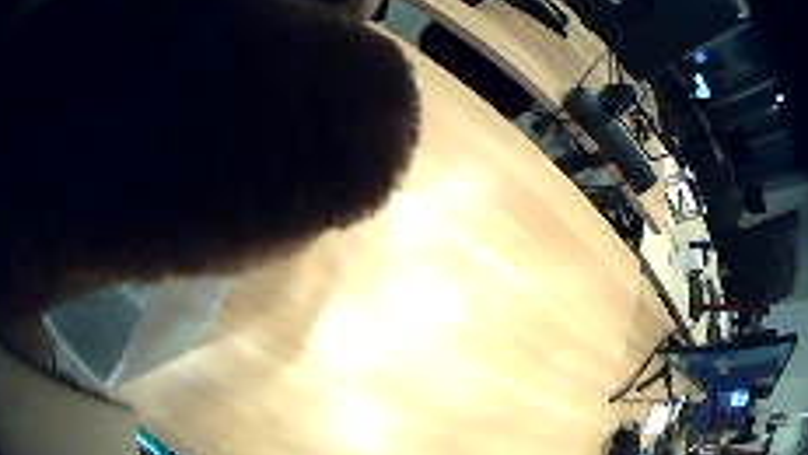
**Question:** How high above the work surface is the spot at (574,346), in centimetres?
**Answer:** about 0.0 centimetres

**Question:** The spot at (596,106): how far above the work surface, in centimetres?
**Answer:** about 12.3 centimetres

